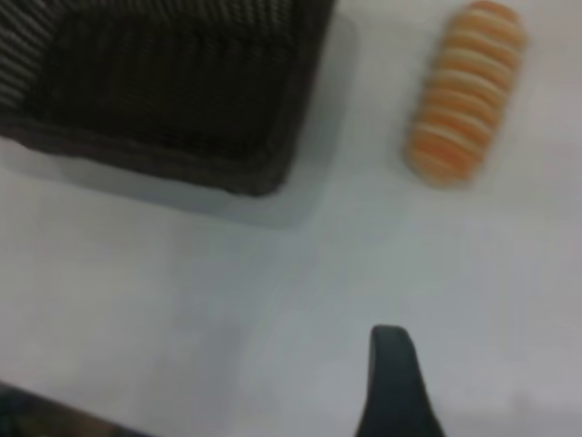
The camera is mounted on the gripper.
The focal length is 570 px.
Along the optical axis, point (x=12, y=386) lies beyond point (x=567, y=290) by 0.06 m.
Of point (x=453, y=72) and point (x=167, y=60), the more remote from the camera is point (x=167, y=60).
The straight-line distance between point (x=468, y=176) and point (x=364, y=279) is 0.11 m.
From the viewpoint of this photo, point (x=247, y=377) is 0.42 m away.
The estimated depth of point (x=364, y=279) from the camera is 0.42 m.
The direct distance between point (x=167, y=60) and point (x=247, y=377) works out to 0.28 m.
